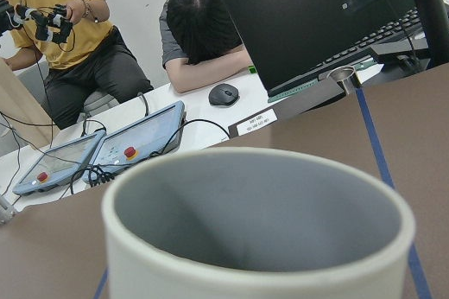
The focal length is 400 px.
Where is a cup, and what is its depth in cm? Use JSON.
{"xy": [227, 238], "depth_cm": 15.8}
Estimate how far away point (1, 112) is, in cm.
154.5
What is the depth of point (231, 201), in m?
0.154
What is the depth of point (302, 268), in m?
0.148
